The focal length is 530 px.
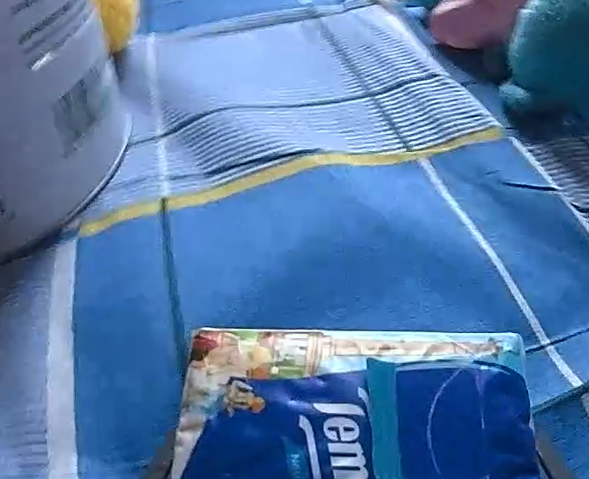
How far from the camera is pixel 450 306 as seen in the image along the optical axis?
0.468ft

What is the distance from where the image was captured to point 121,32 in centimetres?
25.0

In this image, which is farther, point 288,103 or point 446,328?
point 288,103

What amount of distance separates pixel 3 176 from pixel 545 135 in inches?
8.12

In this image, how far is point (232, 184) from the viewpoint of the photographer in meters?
0.187

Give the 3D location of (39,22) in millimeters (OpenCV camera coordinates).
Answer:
(-83, -71, 145)

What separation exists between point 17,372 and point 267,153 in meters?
0.116

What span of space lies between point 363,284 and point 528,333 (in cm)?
4.9

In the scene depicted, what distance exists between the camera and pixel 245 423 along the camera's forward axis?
9.5cm

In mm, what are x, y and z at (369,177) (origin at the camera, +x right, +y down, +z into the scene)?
(26, -22, 184)

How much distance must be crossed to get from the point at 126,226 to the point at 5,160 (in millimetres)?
49

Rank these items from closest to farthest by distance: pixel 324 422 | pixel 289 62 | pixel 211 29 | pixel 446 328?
pixel 324 422 < pixel 446 328 < pixel 289 62 < pixel 211 29

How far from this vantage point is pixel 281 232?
0.549ft

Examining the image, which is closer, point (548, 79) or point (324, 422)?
point (324, 422)

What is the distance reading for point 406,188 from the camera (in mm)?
179

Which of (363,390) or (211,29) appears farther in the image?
(211,29)

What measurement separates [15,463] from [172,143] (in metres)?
0.136

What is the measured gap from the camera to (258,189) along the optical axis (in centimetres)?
18.3

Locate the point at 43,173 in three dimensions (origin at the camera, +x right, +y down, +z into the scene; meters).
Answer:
(-0.088, -0.025, 0.169)

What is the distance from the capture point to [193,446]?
0.093 metres

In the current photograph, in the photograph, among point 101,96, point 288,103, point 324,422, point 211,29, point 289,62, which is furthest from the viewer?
point 211,29

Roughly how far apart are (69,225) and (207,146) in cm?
6.1

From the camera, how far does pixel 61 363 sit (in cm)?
13.9
